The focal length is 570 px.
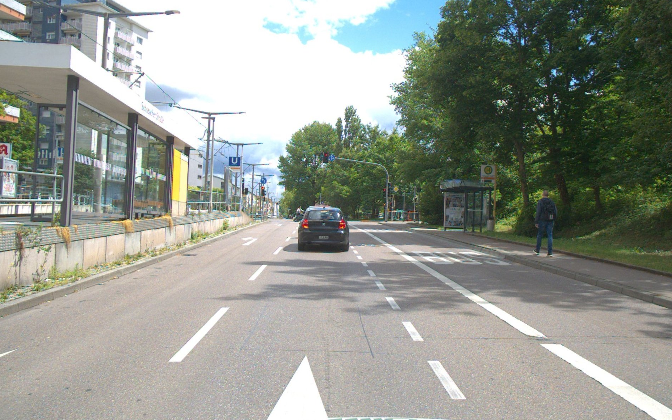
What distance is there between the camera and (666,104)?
1671 cm

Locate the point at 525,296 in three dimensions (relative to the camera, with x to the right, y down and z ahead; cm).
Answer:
(332, 145, 1000)

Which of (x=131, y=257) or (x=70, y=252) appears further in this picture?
(x=131, y=257)

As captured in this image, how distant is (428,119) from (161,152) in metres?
24.4

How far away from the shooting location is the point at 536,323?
758cm

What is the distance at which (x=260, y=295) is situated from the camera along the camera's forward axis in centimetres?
964

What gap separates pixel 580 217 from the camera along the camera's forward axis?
98.5ft

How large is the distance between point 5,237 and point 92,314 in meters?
1.99

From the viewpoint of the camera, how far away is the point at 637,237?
71.4 feet

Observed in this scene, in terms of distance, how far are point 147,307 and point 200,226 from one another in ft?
46.3

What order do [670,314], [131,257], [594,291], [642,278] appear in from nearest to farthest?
[670,314]
[594,291]
[642,278]
[131,257]

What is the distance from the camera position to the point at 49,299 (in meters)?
8.72

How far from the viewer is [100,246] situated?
1220cm

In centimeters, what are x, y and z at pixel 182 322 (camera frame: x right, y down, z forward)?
(-196, 138, 736)

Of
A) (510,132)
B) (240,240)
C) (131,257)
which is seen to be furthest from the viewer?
(510,132)

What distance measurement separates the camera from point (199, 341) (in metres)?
6.42

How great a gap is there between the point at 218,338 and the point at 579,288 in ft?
24.7

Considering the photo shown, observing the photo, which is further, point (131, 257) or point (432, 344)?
point (131, 257)

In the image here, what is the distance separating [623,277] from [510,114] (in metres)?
17.0

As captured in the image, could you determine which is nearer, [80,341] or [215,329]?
[80,341]

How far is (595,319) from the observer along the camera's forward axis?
8062mm

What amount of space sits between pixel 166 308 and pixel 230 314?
1.04 metres

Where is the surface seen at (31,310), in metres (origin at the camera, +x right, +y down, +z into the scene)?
(-4.25, 1.34, 8.06)
